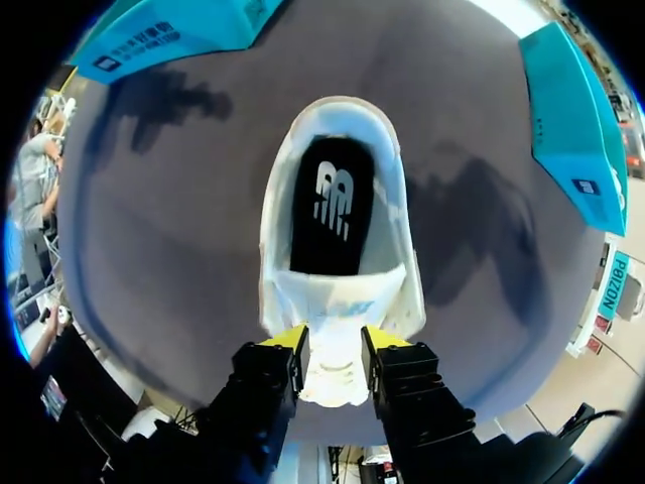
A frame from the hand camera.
- Can you tell if the spot at pixel 165,295 is closer to the camera than the insole at 328,217? Return JSON.
- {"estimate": false}
- What depth does the camera see the spot at pixel 227,326 at, in cm? A rough figure will do. Return JSON.
- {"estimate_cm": 23}
- Kindly provide the distance between the insole at 328,217 and the spot at pixel 227,326. Measure in cm. A rough figure will do. Return JSON.
- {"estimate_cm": 19}
- For the spot at pixel 336,213 and the spot at pixel 369,113, how much farther from the camera is the first, in cm? A rough figure will do. Return JSON.
- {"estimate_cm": 8}
- From the camera's point of view, how much farther is the spot at pixel 481,238 than the spot at pixel 466,133, in cm? A rough figure will do. Return JSON.
- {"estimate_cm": 3}
- What is the distance between the spot at pixel 165,295 and the spot at pixel 251,151, measured point to point, in cm? A rough figure will do. Return JSON.
- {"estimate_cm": 22}
